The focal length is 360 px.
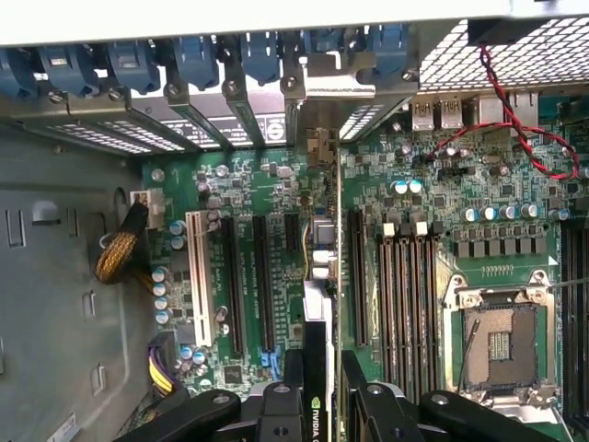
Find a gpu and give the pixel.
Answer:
[317,322]

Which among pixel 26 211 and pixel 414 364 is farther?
pixel 414 364

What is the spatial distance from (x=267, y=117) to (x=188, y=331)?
149 mm

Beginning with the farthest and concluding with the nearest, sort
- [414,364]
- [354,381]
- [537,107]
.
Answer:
[414,364] > [537,107] > [354,381]

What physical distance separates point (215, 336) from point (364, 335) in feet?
0.324

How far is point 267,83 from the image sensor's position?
12.1 cm

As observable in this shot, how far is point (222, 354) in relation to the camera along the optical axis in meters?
0.243

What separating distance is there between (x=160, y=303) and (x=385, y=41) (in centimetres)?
19.8

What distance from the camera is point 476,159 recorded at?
0.780 ft

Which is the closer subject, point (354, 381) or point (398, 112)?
point (354, 381)

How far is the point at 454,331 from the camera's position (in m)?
0.244

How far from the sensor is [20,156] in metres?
0.139

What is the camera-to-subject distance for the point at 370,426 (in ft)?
0.270

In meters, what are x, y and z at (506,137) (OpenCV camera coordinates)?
(0.137, -0.056, 0.231)

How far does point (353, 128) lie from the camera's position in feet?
0.622

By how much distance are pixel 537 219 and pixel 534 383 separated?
0.112 m

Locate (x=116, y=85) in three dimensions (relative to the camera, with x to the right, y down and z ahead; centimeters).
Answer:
(-6.1, -4.8, 12.3)

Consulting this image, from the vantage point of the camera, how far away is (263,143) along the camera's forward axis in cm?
22.0
